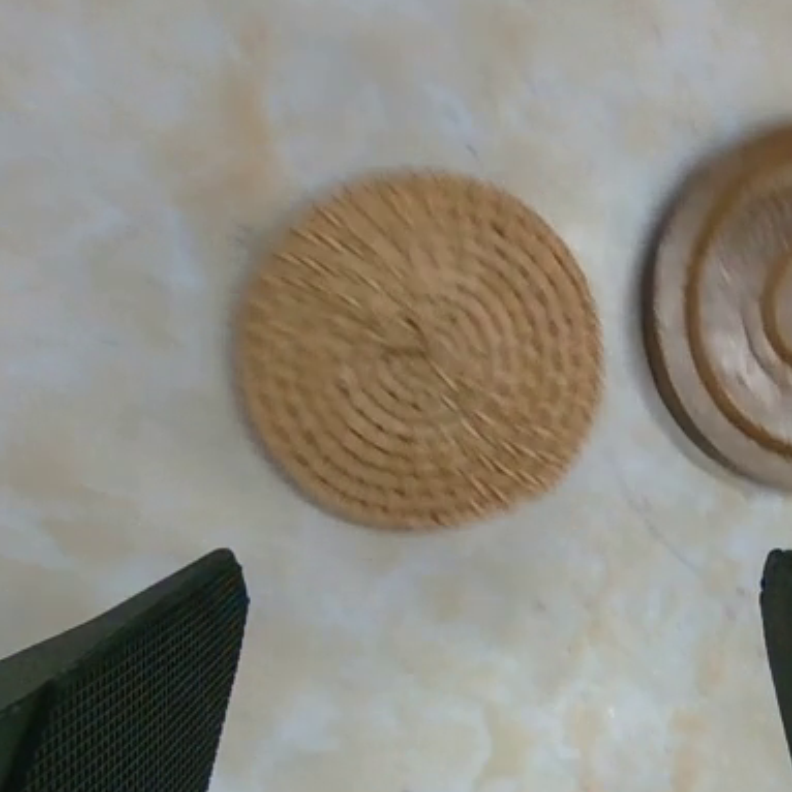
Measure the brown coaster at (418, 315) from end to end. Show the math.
Physical span ≈ 9.9 cm
Edges: (236, 351), (600, 351)
Apparent span = 600 − 236 = 364 px
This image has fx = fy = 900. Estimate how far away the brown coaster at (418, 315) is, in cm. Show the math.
Depth = focal length × physical span / apparent span = 900 × 9.9 / 364 = 24.5 cm
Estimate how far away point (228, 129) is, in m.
0.238
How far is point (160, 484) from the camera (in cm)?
23.6
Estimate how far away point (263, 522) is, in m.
0.241
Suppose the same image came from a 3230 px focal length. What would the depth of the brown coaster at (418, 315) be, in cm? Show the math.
Depth = focal length × physical span / apparent span = 3230 × 9.9 / 364 = 87.8 cm
